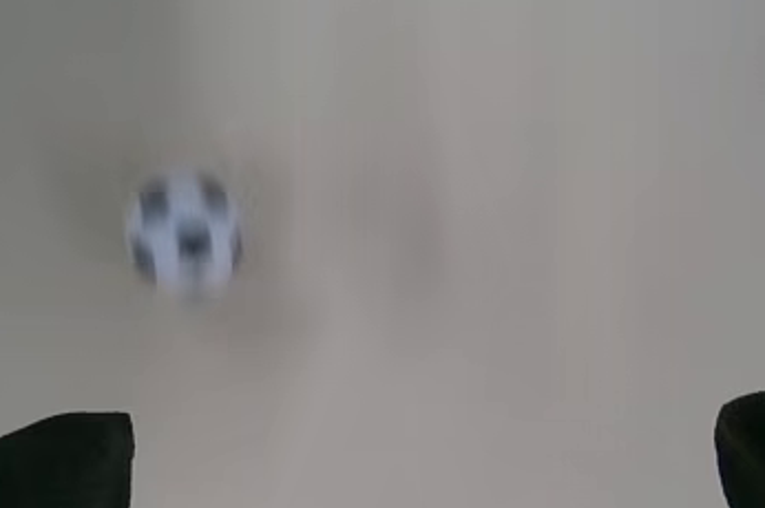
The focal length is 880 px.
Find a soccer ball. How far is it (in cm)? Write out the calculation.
Position in the image: (180, 224)
Edge pixels: (127, 233), (239, 233)
Apparent span = 239 - 127 = 112 px
Real span ~ 2.2 cm
Depth = focal length * real span / apparent span = 880 * 2.2 / 112 = 17.3 cm
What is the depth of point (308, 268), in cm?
18.9
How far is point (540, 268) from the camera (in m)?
0.204
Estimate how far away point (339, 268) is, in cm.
19.2
